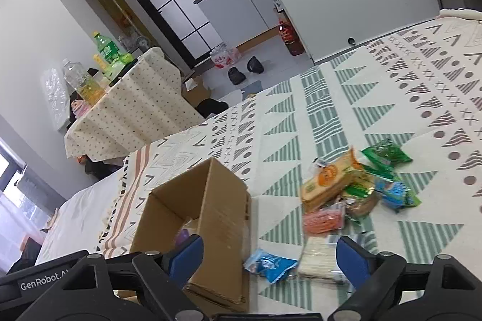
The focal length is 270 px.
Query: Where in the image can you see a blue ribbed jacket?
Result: I can't tell, because I don't see any blue ribbed jacket.
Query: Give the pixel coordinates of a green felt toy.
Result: This photo doesn't show any green felt toy.
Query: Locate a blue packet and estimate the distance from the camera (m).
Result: [269, 263], 0.30 metres
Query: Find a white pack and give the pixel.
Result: [319, 258]
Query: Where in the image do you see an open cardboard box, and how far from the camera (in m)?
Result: [222, 211], 0.33 metres
